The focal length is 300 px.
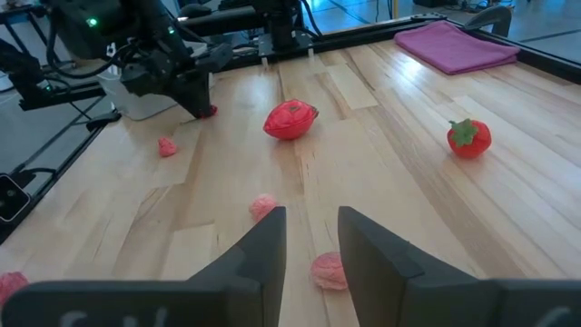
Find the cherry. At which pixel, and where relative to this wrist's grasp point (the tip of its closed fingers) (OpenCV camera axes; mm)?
(213, 110), offset (-140, -113, 400)

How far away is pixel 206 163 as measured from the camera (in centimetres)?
38.4

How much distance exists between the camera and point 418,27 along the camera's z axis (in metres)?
0.671

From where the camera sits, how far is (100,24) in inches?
13.12

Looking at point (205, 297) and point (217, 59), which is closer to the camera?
point (205, 297)

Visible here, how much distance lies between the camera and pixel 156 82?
0.381 metres

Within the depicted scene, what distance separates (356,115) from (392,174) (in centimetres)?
13.9

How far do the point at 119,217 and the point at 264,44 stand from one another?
1.790 ft

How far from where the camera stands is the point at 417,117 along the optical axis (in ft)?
1.280

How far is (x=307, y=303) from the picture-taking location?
21.1 centimetres

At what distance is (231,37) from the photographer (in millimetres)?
1078

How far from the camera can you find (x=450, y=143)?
309 mm

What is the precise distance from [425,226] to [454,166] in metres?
0.092

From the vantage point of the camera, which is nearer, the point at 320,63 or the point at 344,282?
the point at 344,282

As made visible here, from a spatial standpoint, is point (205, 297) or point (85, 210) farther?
point (85, 210)

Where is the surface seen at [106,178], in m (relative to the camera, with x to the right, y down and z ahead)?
(-0.246, 0.018, 0.394)

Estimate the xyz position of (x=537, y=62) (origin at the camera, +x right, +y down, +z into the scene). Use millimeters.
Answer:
(377, -155, 441)

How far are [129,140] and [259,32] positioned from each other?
0.752 m
